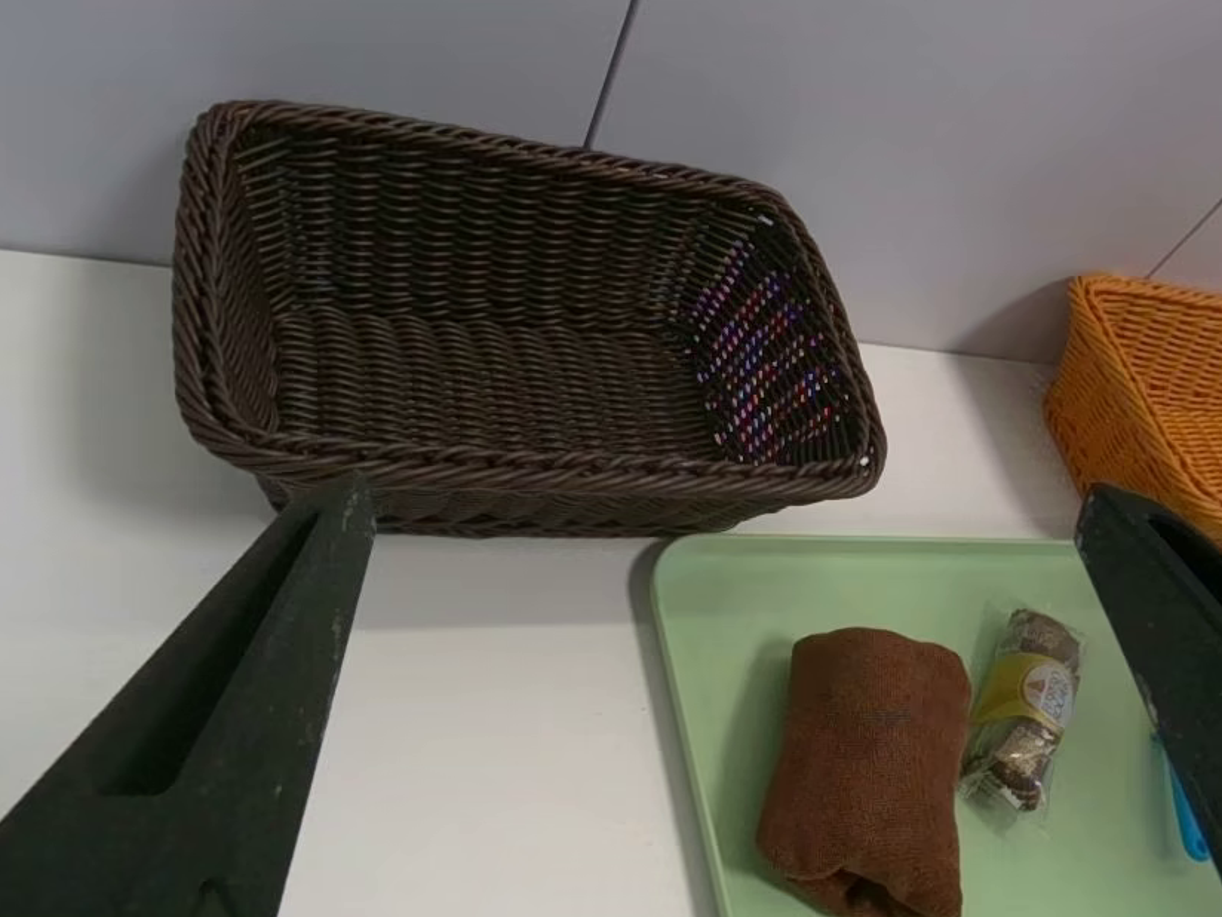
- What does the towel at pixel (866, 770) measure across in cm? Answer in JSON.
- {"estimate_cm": 7.8}
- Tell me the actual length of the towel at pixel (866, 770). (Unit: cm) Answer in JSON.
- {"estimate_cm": 11.1}
